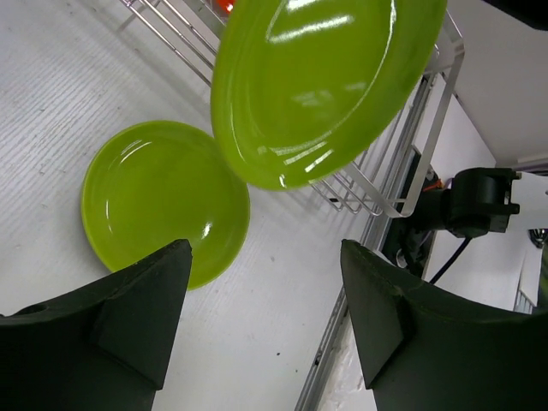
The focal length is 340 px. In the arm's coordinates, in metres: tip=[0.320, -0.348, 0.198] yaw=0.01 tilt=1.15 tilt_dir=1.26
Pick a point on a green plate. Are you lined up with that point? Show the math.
Green plate: at (160, 186)
Spot straight below the gripper: (150, 255)
Offset right in the image ~ 0.002 m
Offset up in the image ~ 0.061 m
Image right, in the arm's axes = (cos(yaw), sin(yaw)) = (cos(0.01), sin(0.01)) = (1.000, 0.010)
Image up, in the arm's axes = (-sin(yaw), cos(yaw)) = (-0.010, 1.000)
Move = offset right * image right + offset up * image up = 0.002 * (1.000, 0.010) + 0.061 * (-0.010, 1.000) = (0.001, 0.061) m
Goal = tip + move = (0.320, -0.348) + (0.001, 0.061) = (0.321, -0.287) m
Distance to move = sqrt(0.001**2 + 0.061**2) = 0.061 m
Lined up (within 0.02 m)? 0.061 >= 0.02, so no
